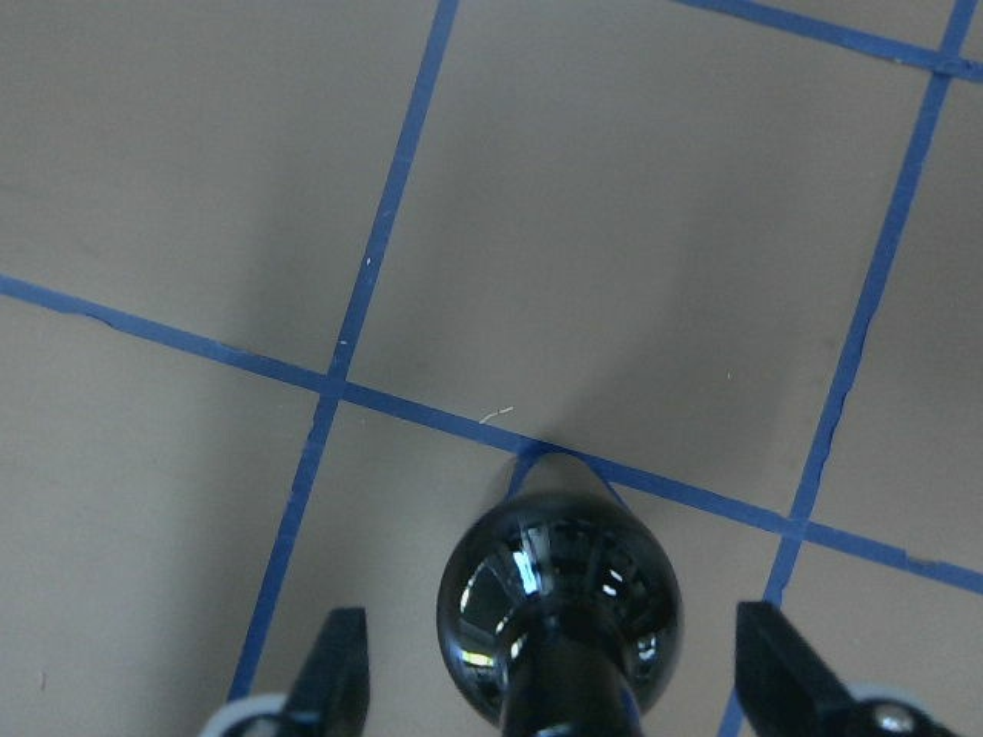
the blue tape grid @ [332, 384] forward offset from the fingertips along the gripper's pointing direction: 209 millimetres.
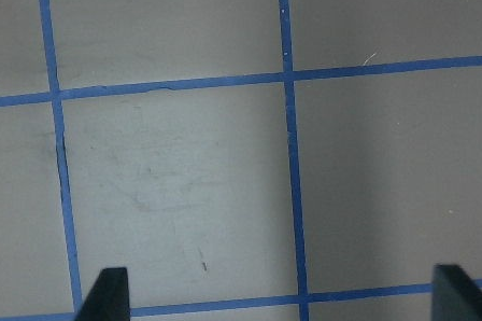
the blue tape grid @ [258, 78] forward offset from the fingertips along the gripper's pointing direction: 361 millimetres.
